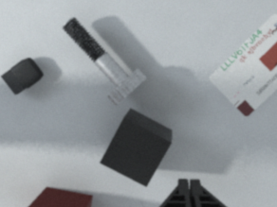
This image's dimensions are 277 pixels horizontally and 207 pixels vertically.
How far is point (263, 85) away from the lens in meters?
0.318

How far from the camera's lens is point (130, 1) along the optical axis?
1.048ft

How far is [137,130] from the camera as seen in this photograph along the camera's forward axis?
0.291 metres

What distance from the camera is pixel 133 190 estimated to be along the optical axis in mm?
349

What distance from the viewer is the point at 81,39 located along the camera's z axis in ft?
0.997

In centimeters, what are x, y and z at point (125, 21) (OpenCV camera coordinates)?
(-1.1, -7.6, 32.3)

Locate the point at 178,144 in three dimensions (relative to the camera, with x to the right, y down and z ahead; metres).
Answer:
(0.039, 0.042, 0.337)

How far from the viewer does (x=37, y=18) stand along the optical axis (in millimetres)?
331

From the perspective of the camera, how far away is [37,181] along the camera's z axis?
0.358 m

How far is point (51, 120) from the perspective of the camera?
34.6 centimetres

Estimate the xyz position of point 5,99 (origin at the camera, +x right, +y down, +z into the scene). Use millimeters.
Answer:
(-129, -3, 347)

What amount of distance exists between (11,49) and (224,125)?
0.708 feet

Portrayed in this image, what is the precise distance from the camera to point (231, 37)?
1.033 ft
